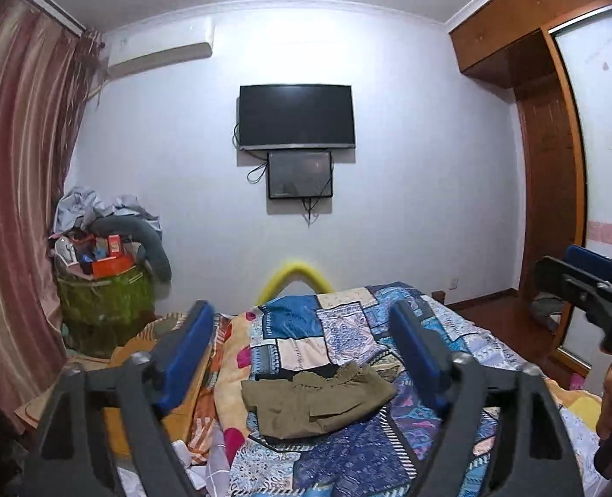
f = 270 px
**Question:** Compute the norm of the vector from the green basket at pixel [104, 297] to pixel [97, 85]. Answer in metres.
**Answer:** 1.67 meters

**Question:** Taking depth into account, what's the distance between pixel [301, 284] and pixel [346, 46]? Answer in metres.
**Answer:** 1.75 meters

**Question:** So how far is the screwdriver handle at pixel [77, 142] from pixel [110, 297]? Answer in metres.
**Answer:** I don't see a screwdriver handle.

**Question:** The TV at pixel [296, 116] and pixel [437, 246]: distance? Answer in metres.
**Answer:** 1.39 meters

